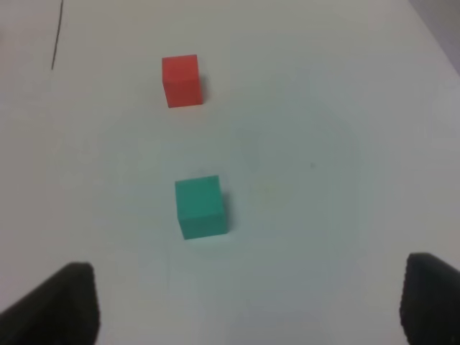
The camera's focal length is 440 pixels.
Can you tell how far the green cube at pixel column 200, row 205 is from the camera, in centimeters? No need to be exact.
38 cm or so.
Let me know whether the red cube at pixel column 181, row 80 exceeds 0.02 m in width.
Yes.
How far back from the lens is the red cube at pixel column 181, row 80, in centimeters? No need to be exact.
Looks like 48 cm.
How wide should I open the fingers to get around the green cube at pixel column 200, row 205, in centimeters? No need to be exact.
I'd put it at 4 cm.
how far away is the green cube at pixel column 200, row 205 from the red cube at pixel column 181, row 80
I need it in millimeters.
Just about 165 mm.
